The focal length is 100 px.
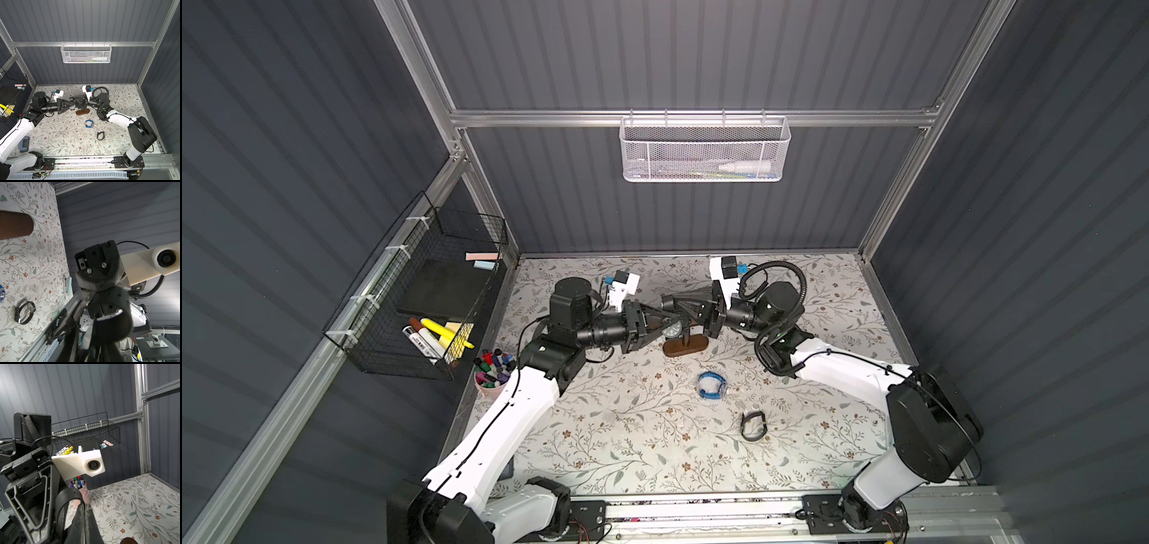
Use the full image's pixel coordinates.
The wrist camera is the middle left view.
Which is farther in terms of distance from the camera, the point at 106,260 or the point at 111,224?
the point at 111,224

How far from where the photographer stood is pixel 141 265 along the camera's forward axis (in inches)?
5.61

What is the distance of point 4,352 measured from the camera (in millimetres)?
291

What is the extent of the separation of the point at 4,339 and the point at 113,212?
31.09 inches

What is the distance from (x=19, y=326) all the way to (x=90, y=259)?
36.7 cm

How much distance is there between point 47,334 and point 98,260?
18.64 inches

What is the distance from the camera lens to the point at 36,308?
1.387 feet

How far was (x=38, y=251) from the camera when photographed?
46.6cm

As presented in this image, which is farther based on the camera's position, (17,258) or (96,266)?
(17,258)

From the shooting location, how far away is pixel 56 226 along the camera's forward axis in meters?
0.641

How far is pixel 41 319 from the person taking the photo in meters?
0.440

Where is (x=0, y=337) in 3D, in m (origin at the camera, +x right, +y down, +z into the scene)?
(-0.258, 0.176, 0.284)

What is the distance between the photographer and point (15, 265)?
0.349m

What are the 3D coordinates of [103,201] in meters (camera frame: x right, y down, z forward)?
(0.093, -0.440, 0.675)

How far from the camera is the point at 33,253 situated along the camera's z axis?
434 millimetres

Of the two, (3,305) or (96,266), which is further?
(3,305)

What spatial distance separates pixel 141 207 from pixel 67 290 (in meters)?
0.676
